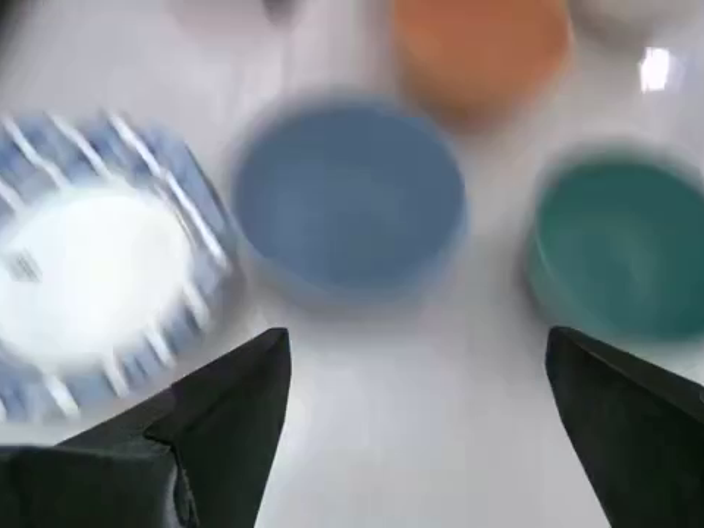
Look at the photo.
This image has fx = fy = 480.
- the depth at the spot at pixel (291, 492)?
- 29.3 cm.
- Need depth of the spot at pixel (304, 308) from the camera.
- 34.5 cm.
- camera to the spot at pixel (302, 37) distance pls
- 46.4 cm.
